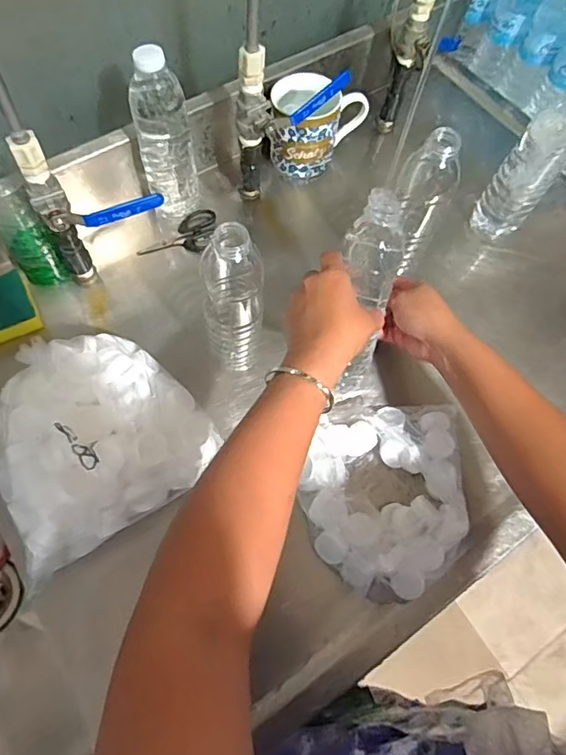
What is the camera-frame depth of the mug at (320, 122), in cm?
68.9
